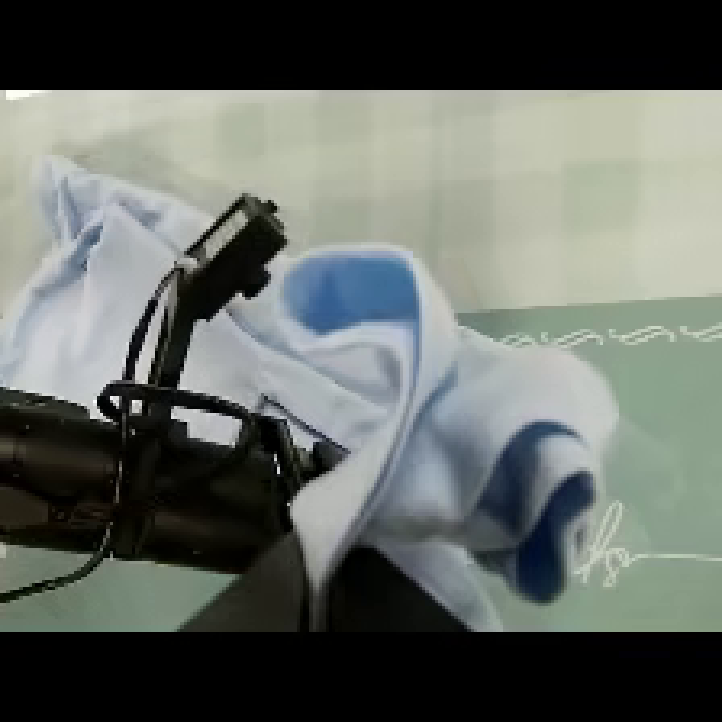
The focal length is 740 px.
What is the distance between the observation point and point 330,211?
1.592 feet

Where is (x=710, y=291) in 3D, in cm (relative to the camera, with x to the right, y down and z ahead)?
(20.7, -5.7, 38.7)

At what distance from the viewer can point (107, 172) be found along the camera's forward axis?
0.57 m

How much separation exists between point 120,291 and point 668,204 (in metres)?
0.36

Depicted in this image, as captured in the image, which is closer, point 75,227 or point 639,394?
point 639,394

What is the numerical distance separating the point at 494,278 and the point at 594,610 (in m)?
0.19

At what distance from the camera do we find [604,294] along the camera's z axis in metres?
0.41

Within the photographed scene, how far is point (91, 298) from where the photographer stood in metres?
0.54

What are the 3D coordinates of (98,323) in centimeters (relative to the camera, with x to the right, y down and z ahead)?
(-15.7, -5.7, 54.1)

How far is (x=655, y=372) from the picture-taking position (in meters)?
0.40

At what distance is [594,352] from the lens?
40.9cm

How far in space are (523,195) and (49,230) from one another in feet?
1.19

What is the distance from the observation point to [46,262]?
572 millimetres

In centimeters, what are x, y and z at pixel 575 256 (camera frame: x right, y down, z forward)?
(14.8, -8.2, 41.7)

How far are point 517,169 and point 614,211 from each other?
0.201 ft

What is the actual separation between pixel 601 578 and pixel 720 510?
6.9 centimetres

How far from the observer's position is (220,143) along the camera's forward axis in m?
0.53

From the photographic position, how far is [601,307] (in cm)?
41.0

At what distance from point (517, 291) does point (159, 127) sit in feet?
0.97

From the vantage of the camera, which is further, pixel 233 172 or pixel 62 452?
pixel 233 172

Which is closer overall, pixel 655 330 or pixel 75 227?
pixel 655 330
